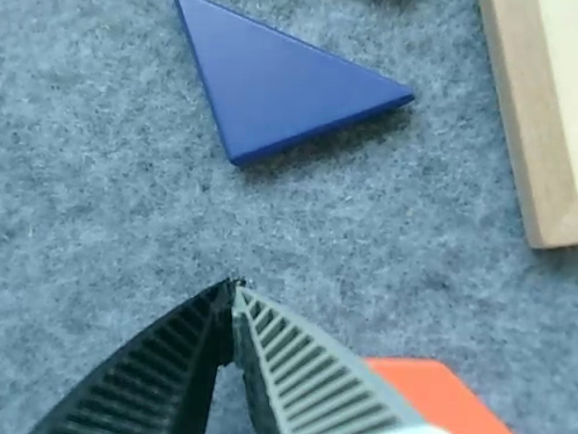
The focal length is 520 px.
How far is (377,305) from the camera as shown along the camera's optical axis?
12.9cm

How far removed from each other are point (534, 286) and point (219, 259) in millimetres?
76

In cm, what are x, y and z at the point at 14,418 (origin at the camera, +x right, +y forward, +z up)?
(-7.2, 13.4, -5.3)

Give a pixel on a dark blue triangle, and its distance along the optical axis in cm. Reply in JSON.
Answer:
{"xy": [275, 82], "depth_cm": 12.5}

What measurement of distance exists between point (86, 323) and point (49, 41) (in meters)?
0.076

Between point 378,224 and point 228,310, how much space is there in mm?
43

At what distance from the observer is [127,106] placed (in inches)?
5.38

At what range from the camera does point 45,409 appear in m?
0.134

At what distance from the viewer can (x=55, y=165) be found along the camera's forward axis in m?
0.137

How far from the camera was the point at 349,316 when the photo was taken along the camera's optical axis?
130 mm

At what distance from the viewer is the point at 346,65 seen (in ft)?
0.405

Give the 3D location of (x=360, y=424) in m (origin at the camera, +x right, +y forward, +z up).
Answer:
(0.011, 0.081, -0.032)

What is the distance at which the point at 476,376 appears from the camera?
5.00 inches

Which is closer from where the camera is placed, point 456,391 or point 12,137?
point 456,391

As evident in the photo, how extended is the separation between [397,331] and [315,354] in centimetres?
3.9

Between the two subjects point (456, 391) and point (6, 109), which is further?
point (6, 109)

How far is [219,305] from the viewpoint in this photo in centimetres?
11.6
